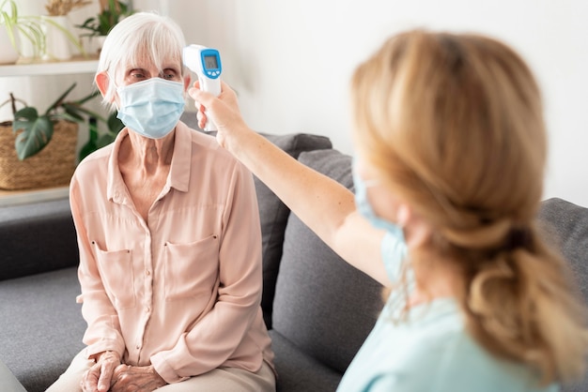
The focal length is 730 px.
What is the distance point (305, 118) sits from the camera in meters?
2.60

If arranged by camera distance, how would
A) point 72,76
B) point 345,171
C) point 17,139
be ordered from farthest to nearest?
point 72,76 → point 17,139 → point 345,171

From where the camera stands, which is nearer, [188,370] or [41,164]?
[188,370]

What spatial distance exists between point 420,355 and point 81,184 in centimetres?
119

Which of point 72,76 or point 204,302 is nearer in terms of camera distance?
point 204,302

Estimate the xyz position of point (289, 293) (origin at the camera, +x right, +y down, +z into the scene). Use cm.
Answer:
(-1, 27, 205)

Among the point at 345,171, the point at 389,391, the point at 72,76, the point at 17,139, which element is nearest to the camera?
the point at 389,391

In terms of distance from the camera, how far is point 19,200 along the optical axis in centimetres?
311

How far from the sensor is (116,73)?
174cm

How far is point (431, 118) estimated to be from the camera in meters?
0.80

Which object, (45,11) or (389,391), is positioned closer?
(389,391)

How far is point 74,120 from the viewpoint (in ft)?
11.2

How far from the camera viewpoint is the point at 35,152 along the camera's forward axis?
9.81 ft

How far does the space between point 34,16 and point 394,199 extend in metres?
2.60

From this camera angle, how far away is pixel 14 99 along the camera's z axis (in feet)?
10.8

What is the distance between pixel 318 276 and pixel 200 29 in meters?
1.67

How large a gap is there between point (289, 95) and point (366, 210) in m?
1.79

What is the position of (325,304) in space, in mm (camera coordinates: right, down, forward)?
(82, 283, 1914)

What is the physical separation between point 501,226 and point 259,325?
1.07m

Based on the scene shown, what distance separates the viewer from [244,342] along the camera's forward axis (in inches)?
68.8

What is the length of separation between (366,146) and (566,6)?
984mm

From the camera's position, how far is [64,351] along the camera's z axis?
2.08m

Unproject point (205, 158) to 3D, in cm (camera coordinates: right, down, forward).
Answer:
(-22, -9, 178)
